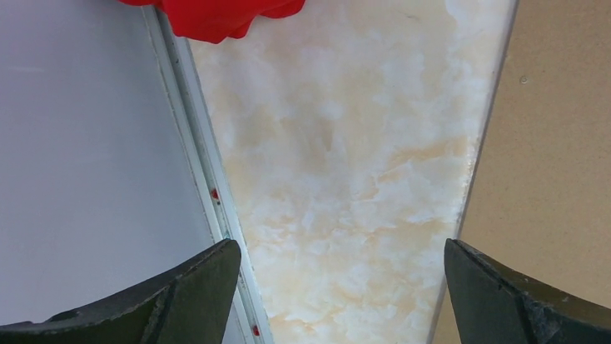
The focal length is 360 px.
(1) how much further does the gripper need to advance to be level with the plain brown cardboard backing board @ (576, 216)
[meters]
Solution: 0.06 m
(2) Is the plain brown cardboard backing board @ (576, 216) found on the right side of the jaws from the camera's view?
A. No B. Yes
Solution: B
